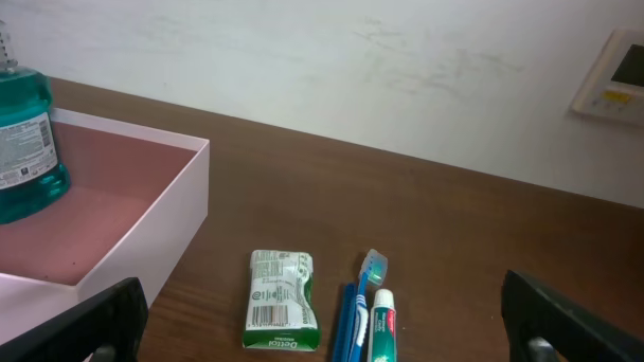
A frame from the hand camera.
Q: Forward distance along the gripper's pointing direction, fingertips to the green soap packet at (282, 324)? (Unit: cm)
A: 10.4 cm.
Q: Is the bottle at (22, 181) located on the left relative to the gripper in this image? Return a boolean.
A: True
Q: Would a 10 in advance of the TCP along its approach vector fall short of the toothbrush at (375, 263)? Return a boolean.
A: False
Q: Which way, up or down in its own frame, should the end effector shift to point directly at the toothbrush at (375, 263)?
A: Down.
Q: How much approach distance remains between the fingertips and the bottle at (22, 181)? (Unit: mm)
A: 208 mm.
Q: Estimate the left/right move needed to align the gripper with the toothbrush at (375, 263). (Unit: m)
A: Right by 0.064 m.
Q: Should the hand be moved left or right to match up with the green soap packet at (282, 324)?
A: Left.
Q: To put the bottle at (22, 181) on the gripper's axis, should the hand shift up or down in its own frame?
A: Down.
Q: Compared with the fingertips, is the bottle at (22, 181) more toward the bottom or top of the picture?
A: Top.
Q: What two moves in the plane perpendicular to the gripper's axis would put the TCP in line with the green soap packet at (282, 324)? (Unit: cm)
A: Left by 2.1 cm / down by 12.9 cm.
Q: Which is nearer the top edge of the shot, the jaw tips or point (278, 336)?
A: The jaw tips.
